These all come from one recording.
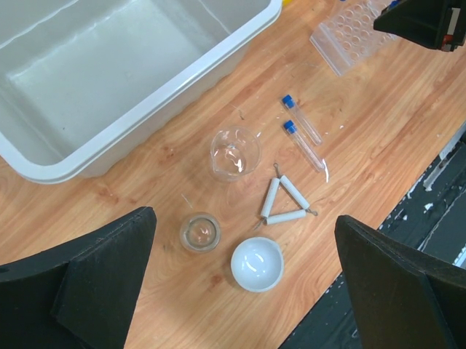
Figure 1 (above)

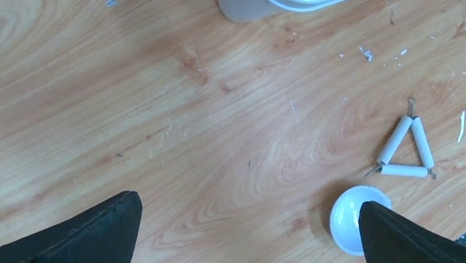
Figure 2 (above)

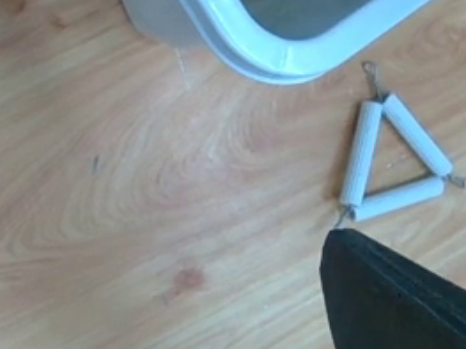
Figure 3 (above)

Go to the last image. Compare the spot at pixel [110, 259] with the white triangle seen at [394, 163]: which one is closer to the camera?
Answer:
spot at pixel [110, 259]
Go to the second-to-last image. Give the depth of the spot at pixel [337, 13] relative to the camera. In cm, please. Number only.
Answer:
35.6
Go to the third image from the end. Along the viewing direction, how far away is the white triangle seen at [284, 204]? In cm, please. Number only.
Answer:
41.8
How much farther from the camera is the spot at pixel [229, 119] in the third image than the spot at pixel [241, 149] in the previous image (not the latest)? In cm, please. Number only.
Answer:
5.5
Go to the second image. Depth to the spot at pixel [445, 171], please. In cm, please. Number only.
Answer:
39.2
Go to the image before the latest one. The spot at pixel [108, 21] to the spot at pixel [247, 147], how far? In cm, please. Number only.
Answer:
15.0
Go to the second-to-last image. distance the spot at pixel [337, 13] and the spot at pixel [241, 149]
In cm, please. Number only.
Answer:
15.5
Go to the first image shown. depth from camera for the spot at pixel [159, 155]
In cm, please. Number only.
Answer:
40.5
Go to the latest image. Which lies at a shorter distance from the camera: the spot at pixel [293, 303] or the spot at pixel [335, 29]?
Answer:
spot at pixel [335, 29]
